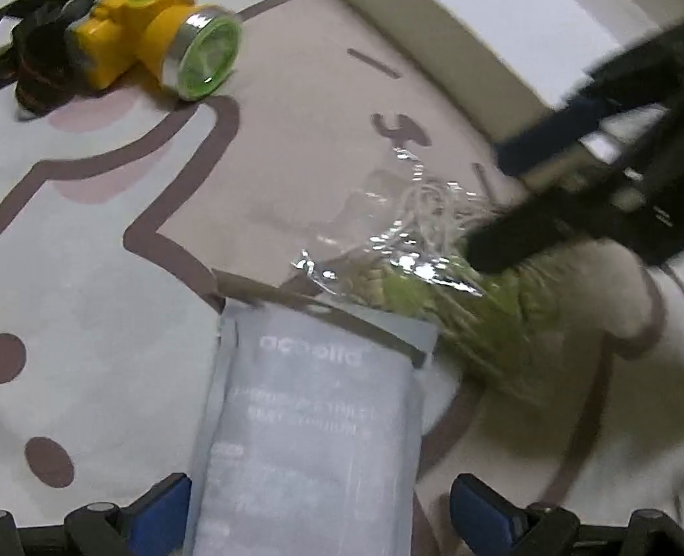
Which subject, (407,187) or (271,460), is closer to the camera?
(271,460)

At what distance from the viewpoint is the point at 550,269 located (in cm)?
22.3

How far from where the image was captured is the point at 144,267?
0.565 ft

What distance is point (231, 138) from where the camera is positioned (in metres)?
0.215

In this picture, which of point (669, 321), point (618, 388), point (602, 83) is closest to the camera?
point (602, 83)

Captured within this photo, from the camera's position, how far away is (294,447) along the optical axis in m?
0.127

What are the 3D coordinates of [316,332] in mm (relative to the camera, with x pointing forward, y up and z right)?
(145, -16, -8)

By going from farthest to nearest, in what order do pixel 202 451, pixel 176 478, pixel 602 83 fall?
pixel 602 83 → pixel 202 451 → pixel 176 478

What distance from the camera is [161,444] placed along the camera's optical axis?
14.6cm

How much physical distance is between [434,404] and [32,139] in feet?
0.695

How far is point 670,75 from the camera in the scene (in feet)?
0.465

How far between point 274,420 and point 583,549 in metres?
0.087

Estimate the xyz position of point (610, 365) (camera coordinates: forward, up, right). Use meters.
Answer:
(0.209, -0.037, 0.130)

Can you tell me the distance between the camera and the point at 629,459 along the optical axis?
7.31 inches

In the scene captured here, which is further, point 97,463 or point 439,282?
point 439,282

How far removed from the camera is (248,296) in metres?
0.154

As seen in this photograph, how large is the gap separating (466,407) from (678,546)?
0.113 metres

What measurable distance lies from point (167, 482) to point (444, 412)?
0.103m

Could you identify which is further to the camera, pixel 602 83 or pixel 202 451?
pixel 602 83

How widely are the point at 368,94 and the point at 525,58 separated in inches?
6.26

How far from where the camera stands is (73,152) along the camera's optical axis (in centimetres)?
19.1

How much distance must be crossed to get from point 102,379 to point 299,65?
0.194 metres

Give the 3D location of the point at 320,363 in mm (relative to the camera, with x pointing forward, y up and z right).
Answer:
(140, -25, -6)
